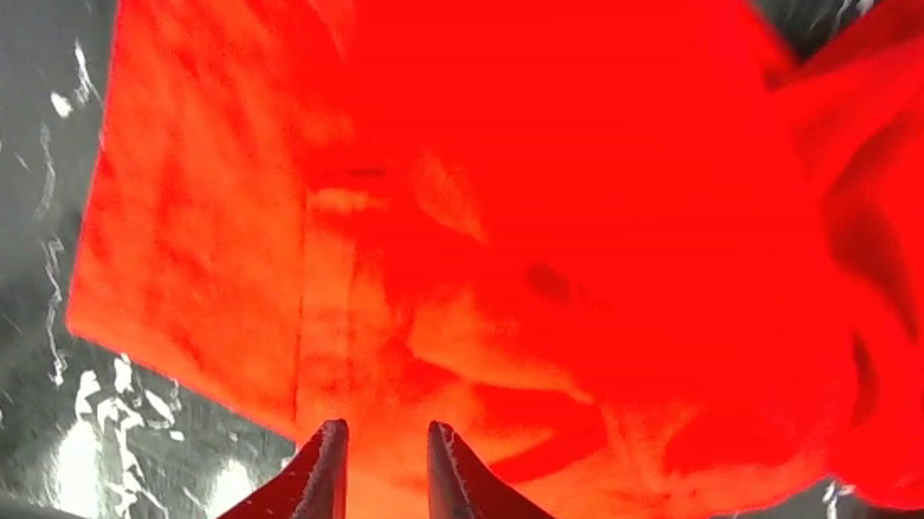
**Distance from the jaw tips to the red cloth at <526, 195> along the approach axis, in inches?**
3.1 inches

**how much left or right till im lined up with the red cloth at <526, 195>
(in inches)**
1.6 inches to the right

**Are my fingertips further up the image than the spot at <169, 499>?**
yes

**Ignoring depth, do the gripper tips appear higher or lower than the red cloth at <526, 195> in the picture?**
lower

